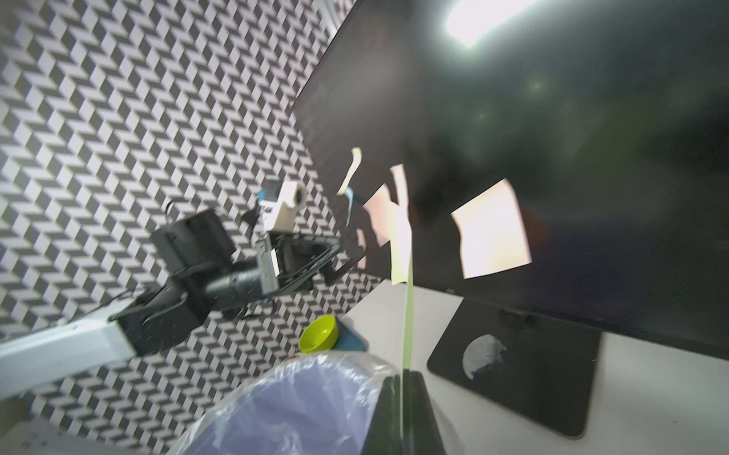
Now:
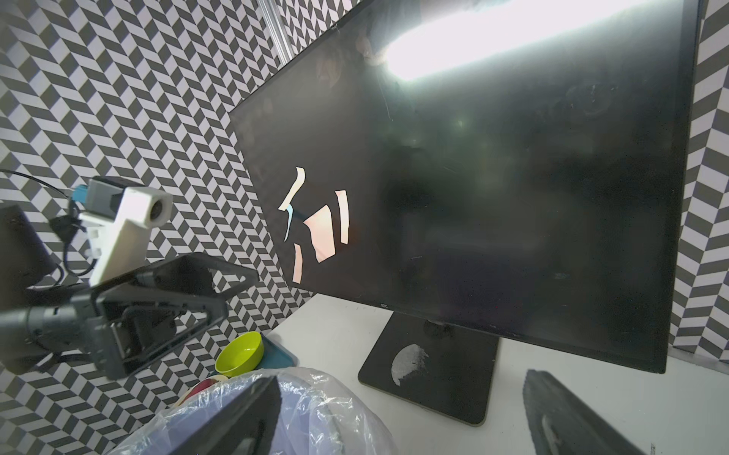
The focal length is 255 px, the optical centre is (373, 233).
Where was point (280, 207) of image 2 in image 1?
[338, 192]
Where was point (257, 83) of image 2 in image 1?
[310, 61]
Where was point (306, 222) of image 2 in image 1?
[365, 206]
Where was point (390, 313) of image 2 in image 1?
[459, 300]
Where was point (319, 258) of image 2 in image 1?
[380, 242]
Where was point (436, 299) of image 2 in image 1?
[521, 288]
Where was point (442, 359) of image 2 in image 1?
[523, 353]
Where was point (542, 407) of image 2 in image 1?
on the gripper
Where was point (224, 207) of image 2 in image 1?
hidden
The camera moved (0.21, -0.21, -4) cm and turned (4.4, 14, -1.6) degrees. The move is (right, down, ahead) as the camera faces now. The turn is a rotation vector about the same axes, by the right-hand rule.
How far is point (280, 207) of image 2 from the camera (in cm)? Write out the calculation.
In image 1: (338, 192)
Lens distortion: small
Corrected for the turn = (338, 192) rotated by (-4.4, -14, 1.6) degrees = (273, 208)
Disparity in x = 273 - 280 = -7 px, too small to triangulate
Depth ≈ 48.2 cm
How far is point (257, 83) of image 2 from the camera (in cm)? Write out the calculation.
In image 1: (310, 61)
Lens distortion: small, but non-square pixels can throw off triangulation
Depth ≈ 65.1 cm
